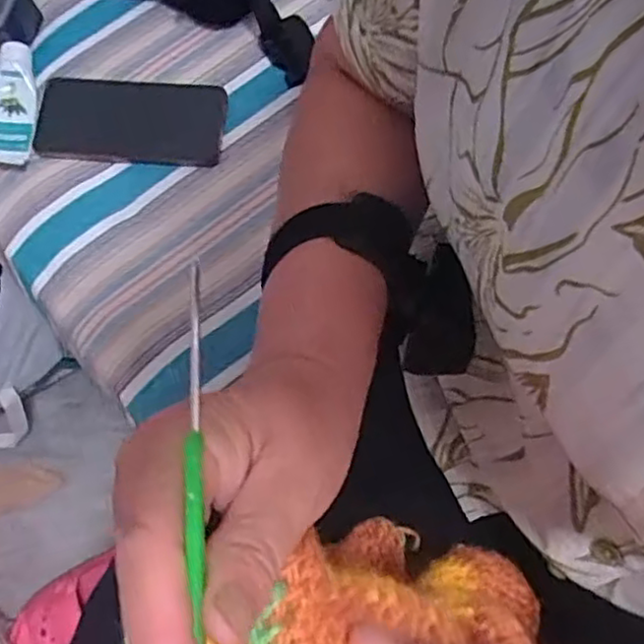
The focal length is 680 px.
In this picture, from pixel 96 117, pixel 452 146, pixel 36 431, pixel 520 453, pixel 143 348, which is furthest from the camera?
pixel 36 431

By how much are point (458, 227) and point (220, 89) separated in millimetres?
406

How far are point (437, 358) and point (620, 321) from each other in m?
0.126

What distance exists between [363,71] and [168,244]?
0.916 feet

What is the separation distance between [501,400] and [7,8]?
56.4cm

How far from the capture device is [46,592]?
917 mm

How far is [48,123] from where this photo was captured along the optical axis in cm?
58.8

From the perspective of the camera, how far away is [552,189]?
211 mm

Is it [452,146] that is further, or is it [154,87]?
[154,87]

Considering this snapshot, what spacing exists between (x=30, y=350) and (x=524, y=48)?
833mm

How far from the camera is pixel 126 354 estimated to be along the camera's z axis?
539mm

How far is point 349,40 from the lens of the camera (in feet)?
1.074

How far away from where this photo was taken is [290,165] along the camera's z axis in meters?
0.346

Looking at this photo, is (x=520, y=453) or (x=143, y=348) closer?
(x=520, y=453)

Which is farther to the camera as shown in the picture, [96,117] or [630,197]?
[96,117]

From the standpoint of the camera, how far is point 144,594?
0.552ft

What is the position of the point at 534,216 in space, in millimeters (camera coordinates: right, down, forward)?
(68, -34, 222)

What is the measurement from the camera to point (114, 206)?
0.572m

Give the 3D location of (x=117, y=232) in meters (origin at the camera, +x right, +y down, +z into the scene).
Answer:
(-0.173, -0.075, 0.563)

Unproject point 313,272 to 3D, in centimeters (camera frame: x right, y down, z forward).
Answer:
(-0.4, -2.1, 29.0)

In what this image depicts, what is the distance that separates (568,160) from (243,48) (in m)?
0.496

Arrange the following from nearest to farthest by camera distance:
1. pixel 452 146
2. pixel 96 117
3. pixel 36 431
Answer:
pixel 452 146 < pixel 96 117 < pixel 36 431

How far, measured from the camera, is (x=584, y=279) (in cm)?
21.1
